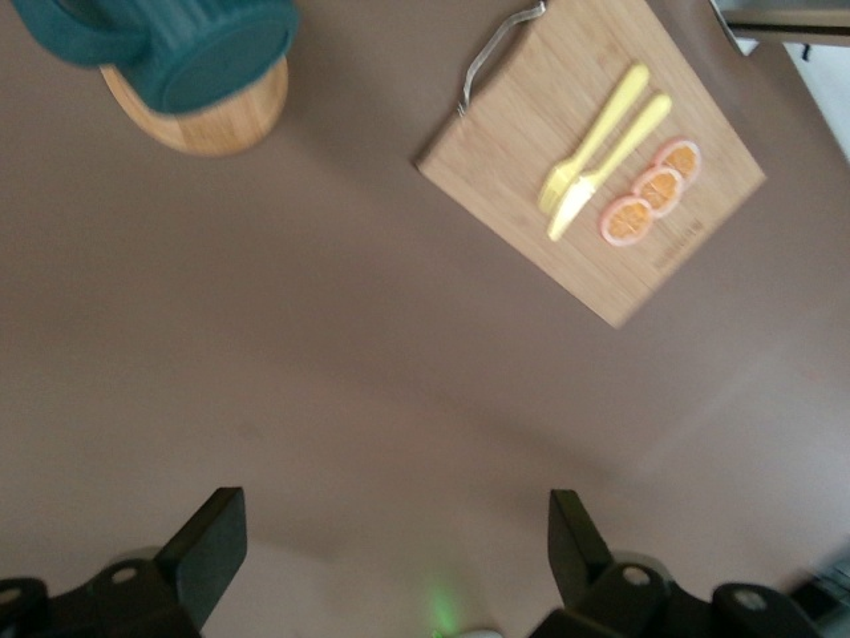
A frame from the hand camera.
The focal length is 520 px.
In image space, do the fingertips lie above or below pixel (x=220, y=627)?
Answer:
above
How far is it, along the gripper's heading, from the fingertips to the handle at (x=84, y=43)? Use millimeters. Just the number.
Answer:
21
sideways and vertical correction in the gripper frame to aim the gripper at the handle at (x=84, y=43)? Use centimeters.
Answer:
left by 10.6 and up by 15.6
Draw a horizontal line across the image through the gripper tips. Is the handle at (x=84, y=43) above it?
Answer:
yes
